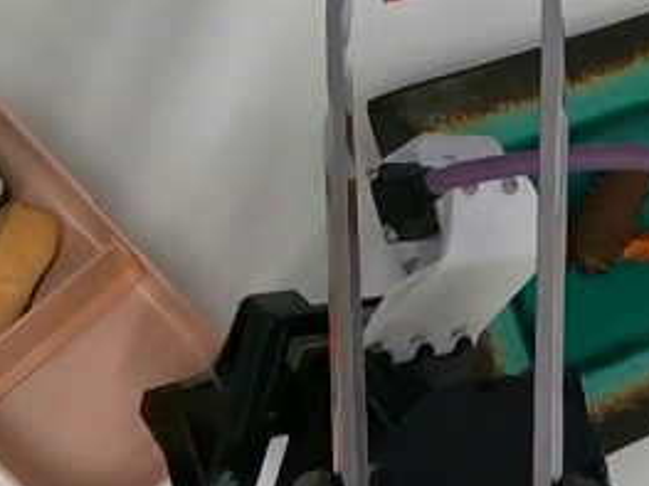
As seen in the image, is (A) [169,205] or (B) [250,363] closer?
(B) [250,363]

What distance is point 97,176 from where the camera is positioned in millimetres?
462

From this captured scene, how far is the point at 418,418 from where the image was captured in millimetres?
229

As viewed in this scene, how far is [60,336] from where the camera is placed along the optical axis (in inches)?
17.45

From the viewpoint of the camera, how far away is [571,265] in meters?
0.473

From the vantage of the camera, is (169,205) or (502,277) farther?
(169,205)

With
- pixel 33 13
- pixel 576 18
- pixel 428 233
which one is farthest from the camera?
pixel 576 18

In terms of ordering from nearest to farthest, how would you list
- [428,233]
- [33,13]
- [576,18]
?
[428,233] < [33,13] < [576,18]

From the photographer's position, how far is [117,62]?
0.468 m

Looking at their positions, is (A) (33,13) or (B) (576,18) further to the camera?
(B) (576,18)

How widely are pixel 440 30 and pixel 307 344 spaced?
24.7 centimetres

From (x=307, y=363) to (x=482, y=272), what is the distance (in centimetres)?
6.1

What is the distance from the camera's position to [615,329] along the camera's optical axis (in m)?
0.494

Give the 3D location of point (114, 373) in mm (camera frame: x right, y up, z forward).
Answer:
(-94, -60, 450)

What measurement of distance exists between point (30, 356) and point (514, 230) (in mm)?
239

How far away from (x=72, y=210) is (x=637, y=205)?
26.9 centimetres

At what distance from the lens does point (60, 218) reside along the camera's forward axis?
45.1 cm

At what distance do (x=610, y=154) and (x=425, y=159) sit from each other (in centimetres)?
5.9

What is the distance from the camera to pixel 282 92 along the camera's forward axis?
481mm

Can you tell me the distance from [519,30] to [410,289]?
0.260 metres

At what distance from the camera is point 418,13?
49.7cm

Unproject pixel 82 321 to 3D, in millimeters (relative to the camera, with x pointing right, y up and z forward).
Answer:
(-106, -36, 446)

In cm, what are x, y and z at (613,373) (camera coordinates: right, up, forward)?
(15.1, -6.8, 48.8)
